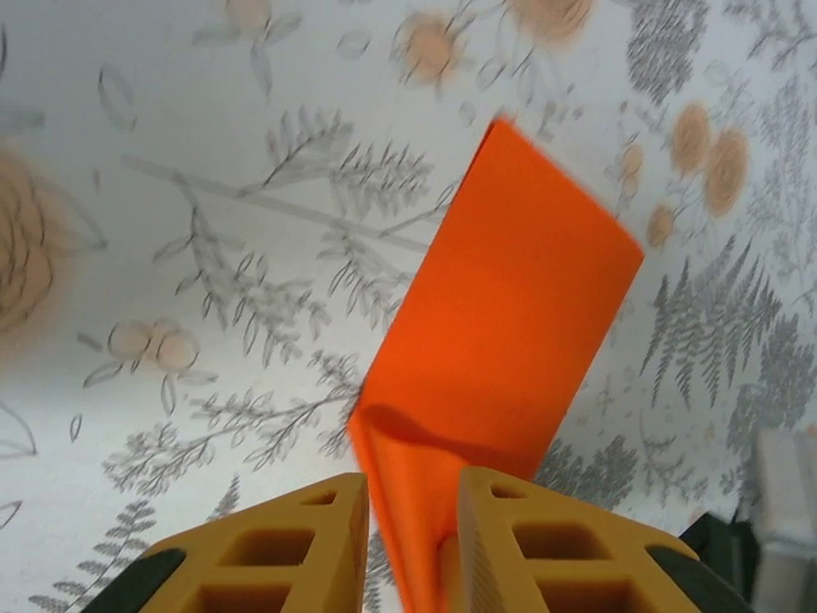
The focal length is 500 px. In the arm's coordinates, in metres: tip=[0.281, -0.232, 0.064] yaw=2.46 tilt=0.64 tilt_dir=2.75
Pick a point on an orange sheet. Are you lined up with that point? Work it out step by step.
Orange sheet: pixel (524, 280)
Where the gripper would land, going straight down: (295, 392)
Error right in the image ≈ 0.086 m
Error up in the image ≈ 0.019 m
Image right, in the arm's axes = (cos(yaw), sin(yaw)) = (cos(2.46), sin(2.46)) = (-0.777, 0.630)
Image up, in the arm's axes = (-sin(yaw), cos(yaw)) = (-0.630, -0.777)
Move = error right · image right + error up · image up = 0.086 · (-0.777, 0.630) + 0.019 · (-0.630, -0.777) = (-0.079, 0.039) m
Target = tip + move = (0.281, -0.232) + (-0.079, 0.039) = (0.202, -0.193) m
Distance to move = √((-0.079)² + 0.039²) = 0.088 m
Lined up (within 0.02 m)? 0.088 ≥ 0.02, so no
